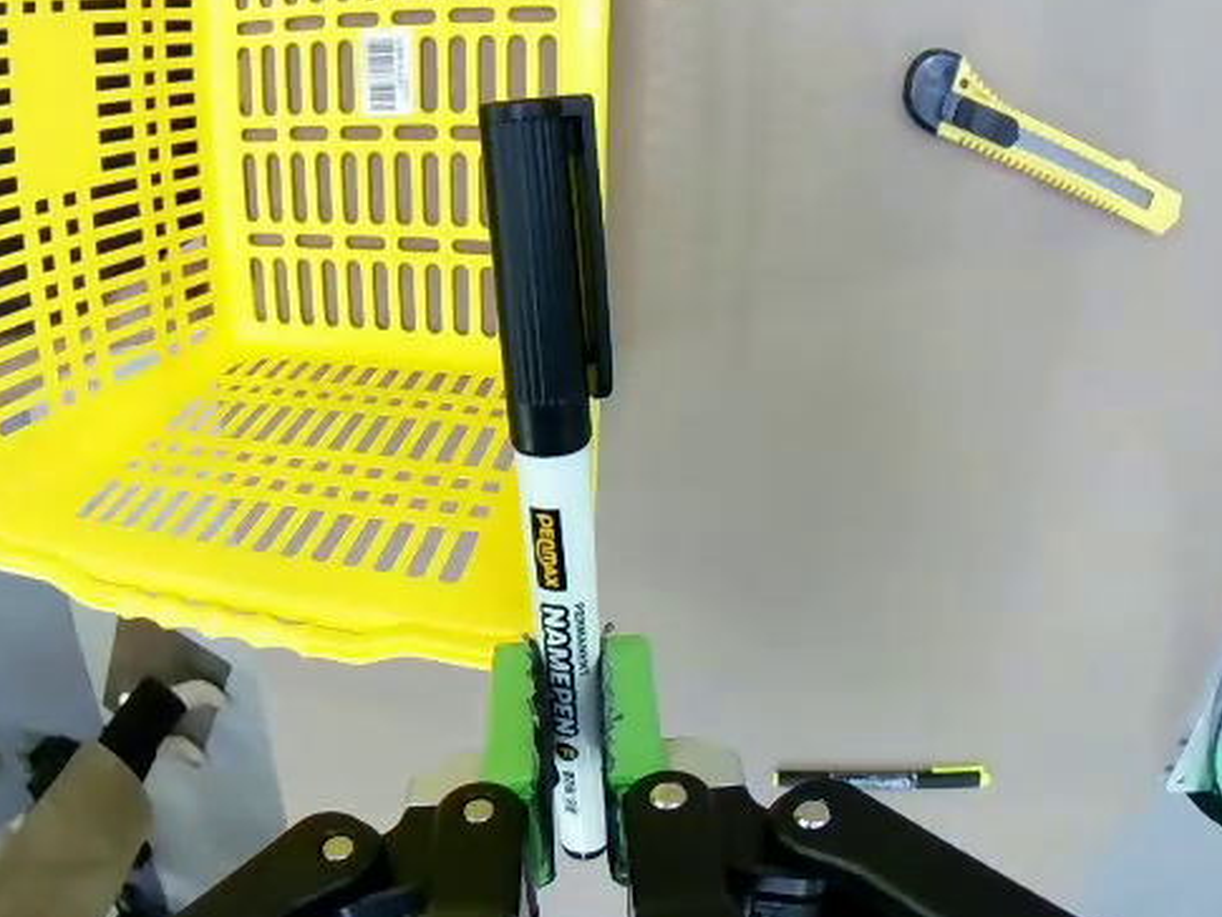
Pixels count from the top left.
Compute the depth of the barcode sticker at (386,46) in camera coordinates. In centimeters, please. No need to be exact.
Approximately 39 cm.
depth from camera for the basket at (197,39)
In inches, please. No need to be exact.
Approximately 16 in.
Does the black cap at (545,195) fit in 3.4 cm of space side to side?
Yes.
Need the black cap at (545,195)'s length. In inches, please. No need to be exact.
Approximately 2 in.
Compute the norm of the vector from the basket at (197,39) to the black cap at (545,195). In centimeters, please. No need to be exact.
Approximately 37 cm.
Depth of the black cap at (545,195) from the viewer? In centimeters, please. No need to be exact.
Approximately 11 cm.
